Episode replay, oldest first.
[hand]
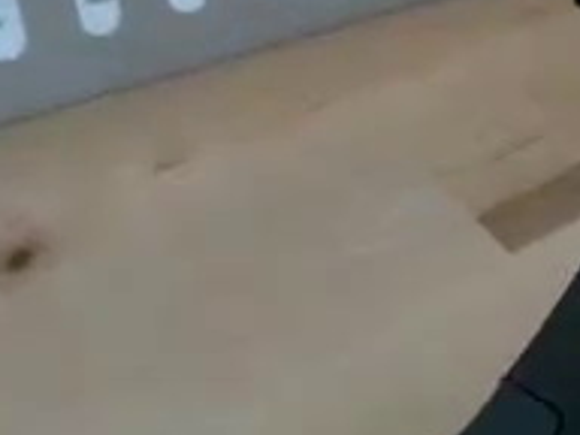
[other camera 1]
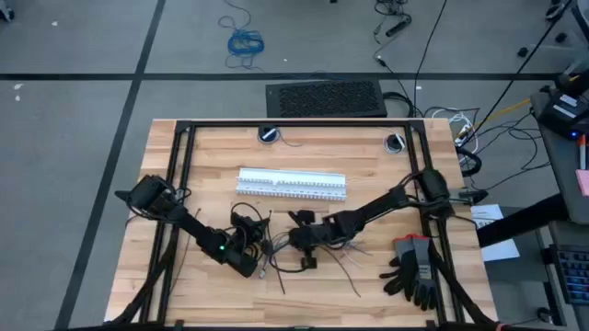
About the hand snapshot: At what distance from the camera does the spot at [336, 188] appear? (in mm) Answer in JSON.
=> {"value_mm": 161}
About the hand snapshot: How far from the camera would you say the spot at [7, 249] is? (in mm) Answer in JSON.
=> {"value_mm": 156}
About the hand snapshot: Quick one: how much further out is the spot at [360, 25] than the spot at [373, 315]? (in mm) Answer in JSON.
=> {"value_mm": 46}
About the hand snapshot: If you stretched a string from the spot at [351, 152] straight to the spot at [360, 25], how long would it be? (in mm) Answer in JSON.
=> {"value_mm": 35}
